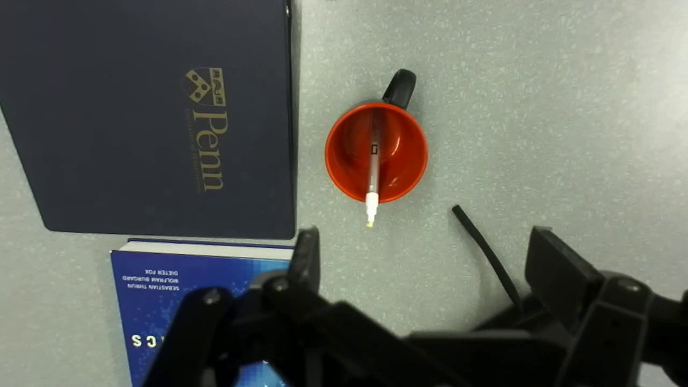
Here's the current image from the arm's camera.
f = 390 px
[request] How far off is the spot at pixel column 648, row 179 from whoever took this picture?
[reply] About 427 mm
[request] What's the camera depth reading for the spot at pixel column 45, row 149?
[reply] About 413 mm
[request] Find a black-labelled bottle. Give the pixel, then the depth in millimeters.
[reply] No black-labelled bottle in this image
